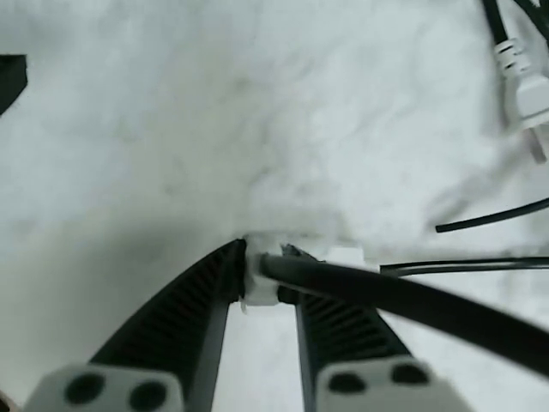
**Question:** how far apart point column 441, row 282 and the white plug at column 259, row 291
Use centimeters.
**Answer:** 9.2cm

**Question:** Estimate how far from the lens point column 368, row 254 is. Use centimeters.
**Answer:** 17.2cm

**Question:** I want to know how far point column 109, row 176 is from point column 531, row 259. Use centimeters.
**Answer:** 18.9cm

**Question:** Estimate depth: the white plug at column 259, row 291. Use centimeters.
**Answer:** 12.4cm

**Question:** Give an estimate of the distance between point column 39, row 253 and point column 307, row 332. Use centimeters.
**Answer:** 13.8cm

**Question:** Point column 354, row 221 is how far from point column 368, row 254 in centimeters?
**Answer:** 1.6cm

**Question:** How far from the camera would you say point column 109, row 176 is in centimeters?
**Answer:** 17.5cm

**Question:** What is the distance between the camera and point column 441, row 282 in centimeters?
**Answer:** 17.1cm

